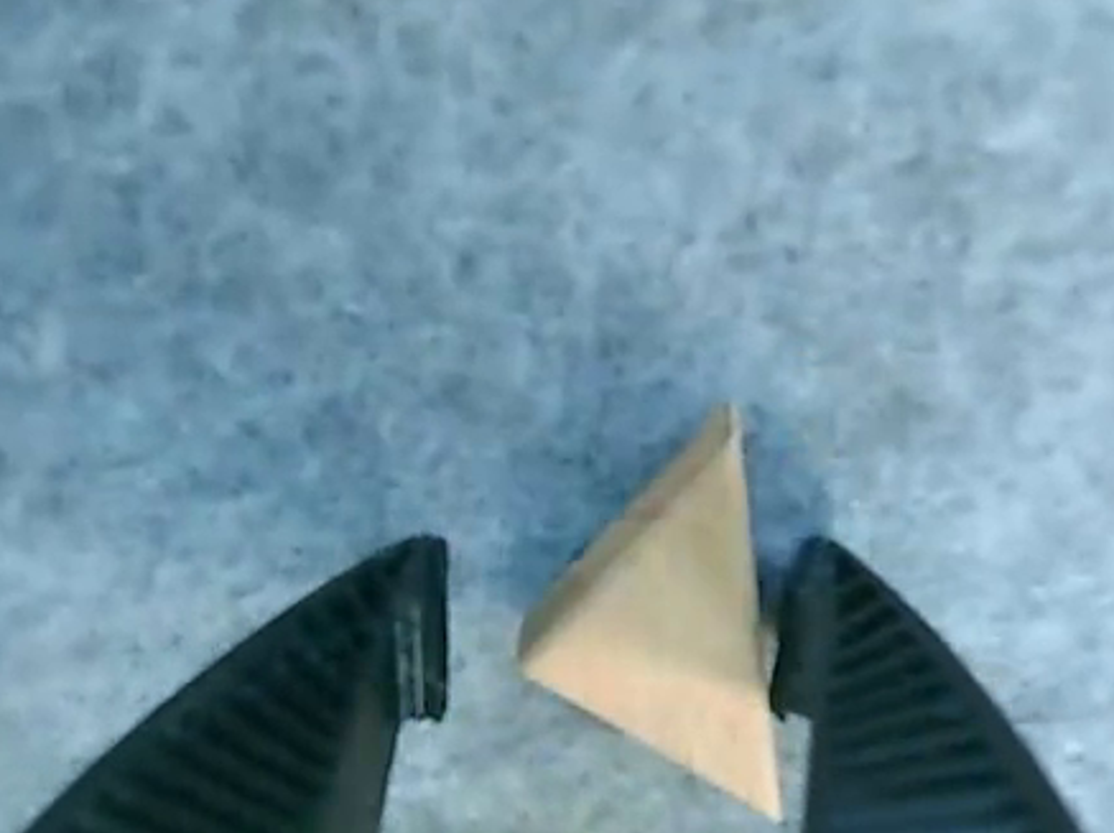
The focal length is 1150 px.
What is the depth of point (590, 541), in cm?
11.8
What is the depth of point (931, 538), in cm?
11.7
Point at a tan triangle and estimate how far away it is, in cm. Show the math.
Position in the image: (646, 638)
Edge pixels: (522, 640), (755, 611)
Apparent size = √((755 − 522)² + (640 − 611)²) = 235 px
Actual size ≈ 2.4 cm
Distance from the camera = focal length × actual size ÷ apparent size = 1150 × 2.4 ÷ 235 = 11.7 cm
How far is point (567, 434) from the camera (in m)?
0.113
